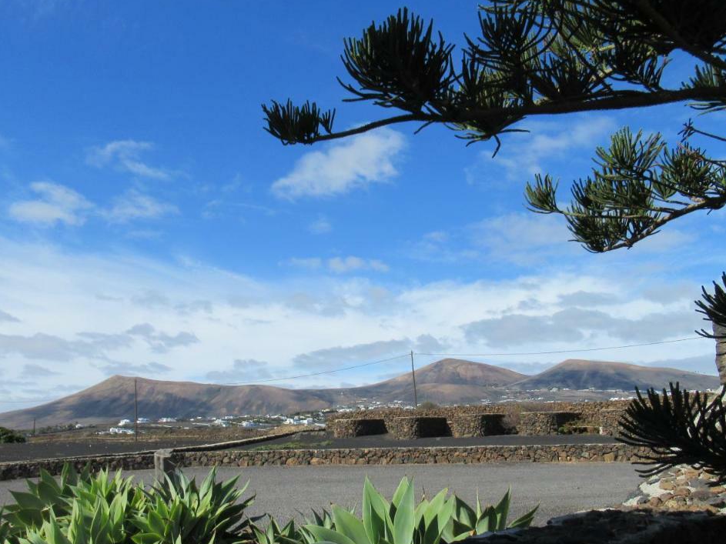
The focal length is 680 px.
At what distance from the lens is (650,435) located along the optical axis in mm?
3216

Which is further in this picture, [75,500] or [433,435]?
[433,435]

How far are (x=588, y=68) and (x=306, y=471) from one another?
12.6 metres

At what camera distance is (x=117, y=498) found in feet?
15.6

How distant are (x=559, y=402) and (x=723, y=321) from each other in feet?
89.2

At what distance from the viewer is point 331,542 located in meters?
3.35

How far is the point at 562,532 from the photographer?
3.04 metres

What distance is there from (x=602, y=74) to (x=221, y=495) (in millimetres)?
3969

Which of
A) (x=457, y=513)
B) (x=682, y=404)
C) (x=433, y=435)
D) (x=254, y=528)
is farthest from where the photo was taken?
(x=433, y=435)

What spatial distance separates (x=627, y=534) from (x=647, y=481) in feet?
11.1

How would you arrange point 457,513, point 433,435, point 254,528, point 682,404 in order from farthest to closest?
point 433,435 → point 254,528 → point 457,513 → point 682,404

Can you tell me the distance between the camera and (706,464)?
3.22 m

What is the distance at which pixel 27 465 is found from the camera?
51.9 ft

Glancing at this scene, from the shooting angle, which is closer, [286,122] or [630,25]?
[630,25]

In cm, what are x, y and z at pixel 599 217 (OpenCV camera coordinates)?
(226, -52, 659)

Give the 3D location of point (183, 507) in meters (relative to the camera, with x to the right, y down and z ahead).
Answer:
(-1.24, 1.63, 4.59)

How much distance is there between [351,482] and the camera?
12.1 metres

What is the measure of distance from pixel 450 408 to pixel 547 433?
7611 millimetres

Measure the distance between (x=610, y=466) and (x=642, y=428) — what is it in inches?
440

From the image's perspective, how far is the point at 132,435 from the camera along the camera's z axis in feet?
120

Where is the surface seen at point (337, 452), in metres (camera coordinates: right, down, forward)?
(-0.61, 4.33, 16.11)

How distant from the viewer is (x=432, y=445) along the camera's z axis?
18373mm
